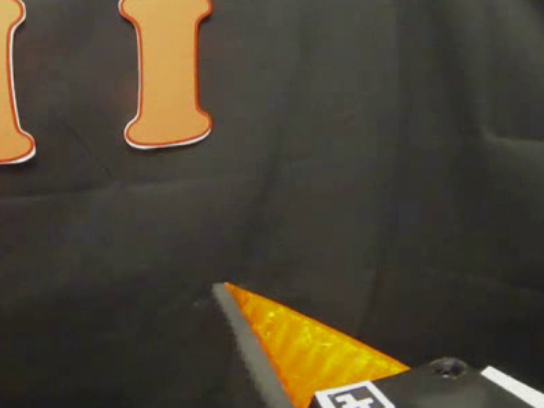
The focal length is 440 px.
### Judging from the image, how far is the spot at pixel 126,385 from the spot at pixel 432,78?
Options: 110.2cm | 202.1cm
110.2cm

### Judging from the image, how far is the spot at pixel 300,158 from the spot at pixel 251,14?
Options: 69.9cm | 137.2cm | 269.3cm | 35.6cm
35.6cm

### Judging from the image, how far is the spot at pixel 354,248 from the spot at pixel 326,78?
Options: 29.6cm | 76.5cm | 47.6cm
47.6cm

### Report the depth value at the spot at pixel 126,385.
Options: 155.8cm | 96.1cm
96.1cm

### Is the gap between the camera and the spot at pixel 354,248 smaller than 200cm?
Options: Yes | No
Yes

